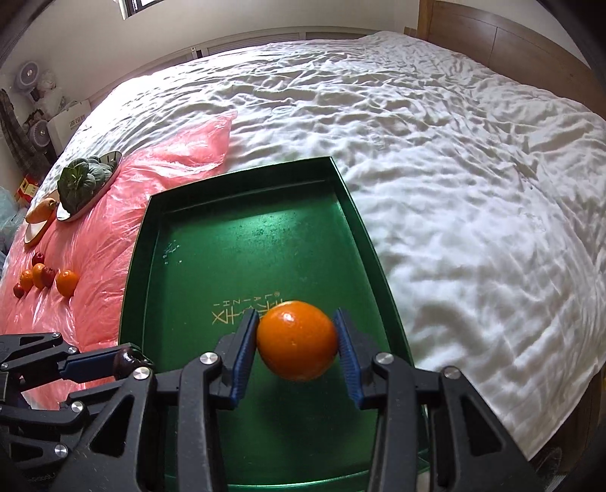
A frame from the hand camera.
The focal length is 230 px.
Query: 44 cm — is the bed located at (455, 151) closer than that to the camera? True or false?
Result: true
Query: Estimate the distance from the camera to the pink plastic sheet located at (106, 212). Round it.
Result: 25 cm
Query: between pixel (217, 297) and pixel (179, 132) which is further from camera
Result: pixel (179, 132)
Query: Is pixel (258, 285) nearer the camera than pixel (430, 114), or is it the reverse?
Result: pixel (258, 285)
Query: What distance separates pixel (405, 91) from the camera? Round it.
Result: 41 cm
Query: Which is nearer to us in this shot, pixel (355, 260) or pixel (213, 337)?
Result: pixel (213, 337)
